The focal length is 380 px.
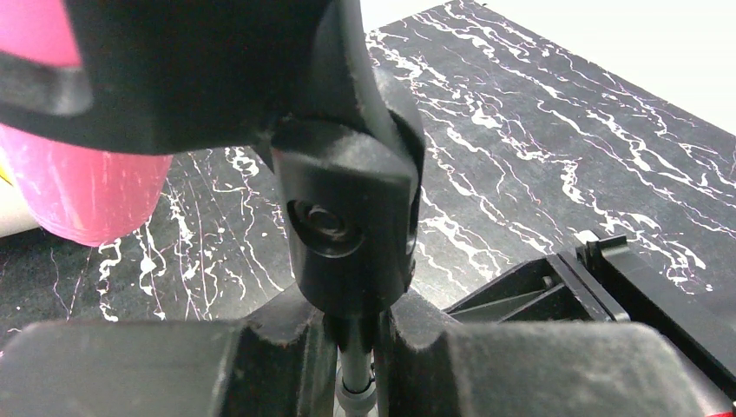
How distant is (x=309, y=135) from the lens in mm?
55

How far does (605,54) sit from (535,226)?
386mm

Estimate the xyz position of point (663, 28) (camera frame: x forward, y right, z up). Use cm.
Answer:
(52.1, 42.6, 25.9)

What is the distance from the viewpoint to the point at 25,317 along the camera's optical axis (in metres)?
0.35

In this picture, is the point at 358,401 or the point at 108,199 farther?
the point at 358,401

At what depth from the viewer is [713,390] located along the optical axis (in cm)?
9.9

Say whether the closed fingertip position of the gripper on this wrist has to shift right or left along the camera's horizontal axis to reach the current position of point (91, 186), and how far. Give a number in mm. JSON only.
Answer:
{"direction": "left", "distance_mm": 47}

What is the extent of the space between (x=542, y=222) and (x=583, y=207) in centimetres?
5.4

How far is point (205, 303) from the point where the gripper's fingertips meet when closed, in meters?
0.26

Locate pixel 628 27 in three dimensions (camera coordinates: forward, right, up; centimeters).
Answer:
(55.6, 40.2, 27.7)

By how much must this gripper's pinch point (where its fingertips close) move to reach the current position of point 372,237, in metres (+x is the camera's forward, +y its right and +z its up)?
(-0.086, 0.004, 0.013)

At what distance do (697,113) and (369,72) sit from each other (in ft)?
2.12

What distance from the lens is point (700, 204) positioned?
409 mm

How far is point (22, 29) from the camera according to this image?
0.148ft

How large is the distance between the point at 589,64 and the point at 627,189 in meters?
0.26

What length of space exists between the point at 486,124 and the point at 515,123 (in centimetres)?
4.0

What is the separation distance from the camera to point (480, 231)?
1.299ft

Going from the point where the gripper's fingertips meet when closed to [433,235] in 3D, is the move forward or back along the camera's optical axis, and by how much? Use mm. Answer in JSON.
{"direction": "forward", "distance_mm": 245}

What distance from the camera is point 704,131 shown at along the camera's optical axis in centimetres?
47.9

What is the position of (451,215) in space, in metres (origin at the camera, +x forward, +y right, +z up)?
(0.410, 0.099, -0.003)

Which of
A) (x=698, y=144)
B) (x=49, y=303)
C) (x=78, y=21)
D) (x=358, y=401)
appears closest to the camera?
(x=78, y=21)

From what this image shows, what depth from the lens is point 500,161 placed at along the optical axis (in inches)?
17.97

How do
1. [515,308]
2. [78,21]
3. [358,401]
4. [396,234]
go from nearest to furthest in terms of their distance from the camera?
[78,21]
[396,234]
[358,401]
[515,308]

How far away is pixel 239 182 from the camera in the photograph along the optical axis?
0.45 metres

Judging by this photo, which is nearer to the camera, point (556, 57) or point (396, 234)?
point (396, 234)

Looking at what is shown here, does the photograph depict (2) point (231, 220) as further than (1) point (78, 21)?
Yes
